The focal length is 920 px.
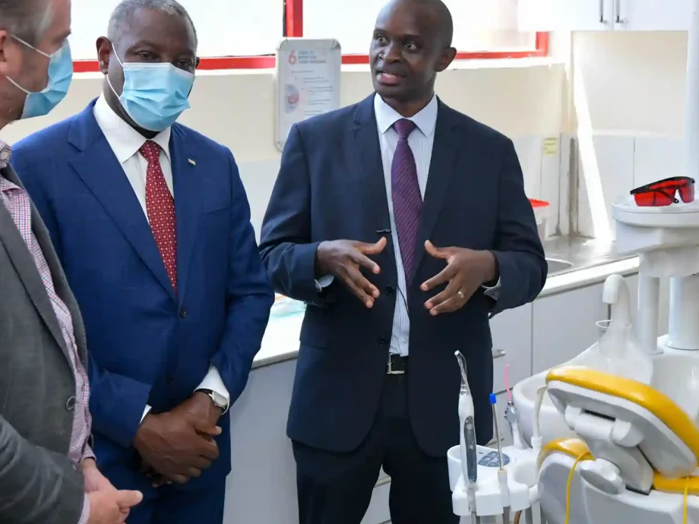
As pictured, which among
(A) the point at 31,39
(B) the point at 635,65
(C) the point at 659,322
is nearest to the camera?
(A) the point at 31,39

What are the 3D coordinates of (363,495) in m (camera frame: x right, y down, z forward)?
(0.03, 0.50, 2.00)

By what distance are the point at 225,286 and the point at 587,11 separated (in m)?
2.06

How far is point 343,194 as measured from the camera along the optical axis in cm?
200

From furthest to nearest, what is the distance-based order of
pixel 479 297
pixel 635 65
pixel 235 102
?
pixel 635 65
pixel 235 102
pixel 479 297

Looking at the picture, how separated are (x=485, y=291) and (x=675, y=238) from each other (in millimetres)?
556

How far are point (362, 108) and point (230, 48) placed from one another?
3.03 ft

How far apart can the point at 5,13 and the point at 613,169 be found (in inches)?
114

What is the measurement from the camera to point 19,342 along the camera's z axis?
4.00 feet

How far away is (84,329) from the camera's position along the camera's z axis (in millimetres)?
1515

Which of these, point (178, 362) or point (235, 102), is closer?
point (178, 362)

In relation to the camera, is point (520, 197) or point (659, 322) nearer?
point (659, 322)

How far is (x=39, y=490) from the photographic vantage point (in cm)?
121

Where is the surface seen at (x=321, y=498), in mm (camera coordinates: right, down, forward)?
(-59, 506, 1986)

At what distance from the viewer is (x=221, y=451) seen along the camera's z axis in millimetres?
1864

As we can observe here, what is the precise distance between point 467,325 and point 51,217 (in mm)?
893

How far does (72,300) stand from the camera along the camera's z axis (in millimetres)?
1400

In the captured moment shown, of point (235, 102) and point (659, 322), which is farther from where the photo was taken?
point (235, 102)

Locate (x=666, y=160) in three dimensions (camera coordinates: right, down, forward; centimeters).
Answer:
(123, -39, 349)

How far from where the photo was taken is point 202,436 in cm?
177

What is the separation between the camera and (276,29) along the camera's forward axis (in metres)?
2.96

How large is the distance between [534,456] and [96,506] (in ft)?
2.16

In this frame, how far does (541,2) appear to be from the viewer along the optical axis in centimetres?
346
